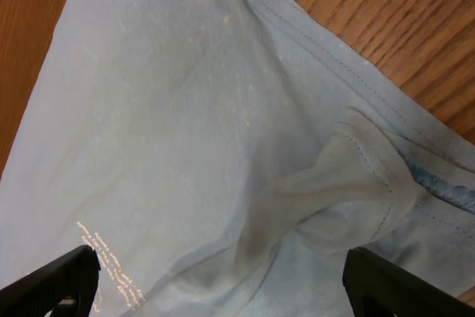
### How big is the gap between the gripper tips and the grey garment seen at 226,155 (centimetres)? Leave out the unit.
10.4

